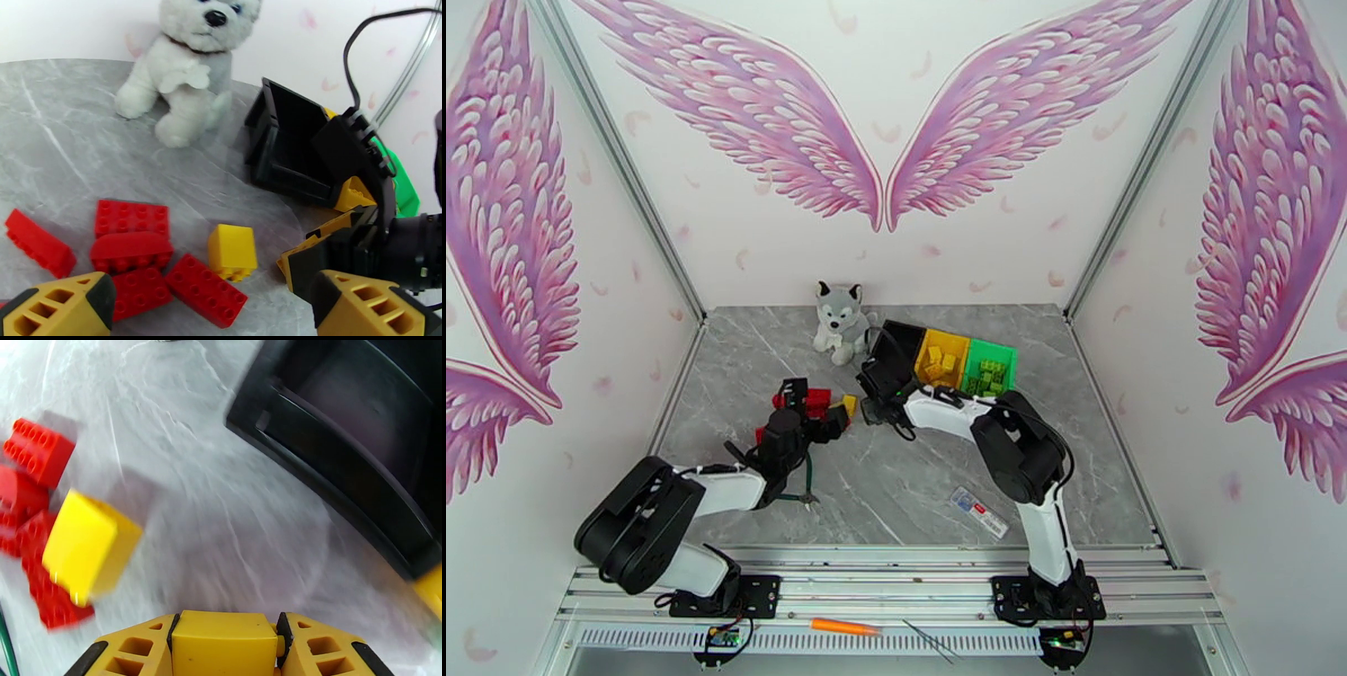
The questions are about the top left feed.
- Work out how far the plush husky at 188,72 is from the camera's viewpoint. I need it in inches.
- 8.6 inches
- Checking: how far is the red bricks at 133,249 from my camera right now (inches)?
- 6.0 inches
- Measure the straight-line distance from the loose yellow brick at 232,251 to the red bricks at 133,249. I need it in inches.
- 3.0 inches
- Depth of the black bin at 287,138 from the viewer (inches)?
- 15.2 inches
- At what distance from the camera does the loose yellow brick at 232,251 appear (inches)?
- 7.0 inches
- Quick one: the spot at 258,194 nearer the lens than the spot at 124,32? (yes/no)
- Yes
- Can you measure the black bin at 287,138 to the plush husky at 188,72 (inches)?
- 9.1 inches
